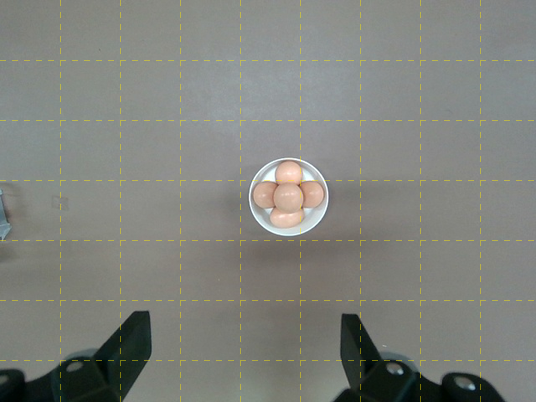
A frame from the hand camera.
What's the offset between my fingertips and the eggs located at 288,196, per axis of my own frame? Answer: 4.1 centimetres right; 3.2 centimetres up; 31.8 centimetres forward.
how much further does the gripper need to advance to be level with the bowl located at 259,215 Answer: 34.5 centimetres.
